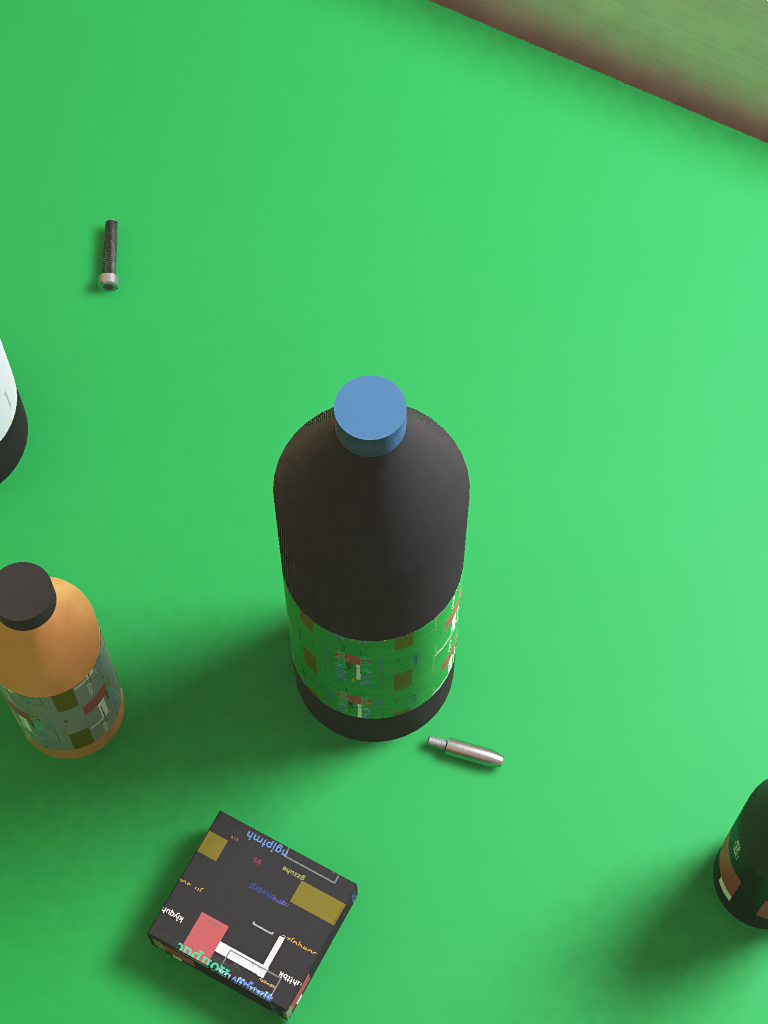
Can you tell if the box located at (x=253, y=914) is more than 170cm away from the camera? Write 1 for yes and 0 for no. Answer: 0
the bolt located at (x=109, y=258) vs the bottle located at (x=55, y=664), which is further away
Use a full sentence. Answer: Looking at the bolt located at (x=109, y=258) and the bottle located at (x=55, y=664), the one further back is the bolt.
How far back from the lens is the surface at (x=334, y=630)? Give it in cm. Use a full sentence. Answer: In this image, the depth of the surface at (x=334, y=630) is roughly 96.5cm.
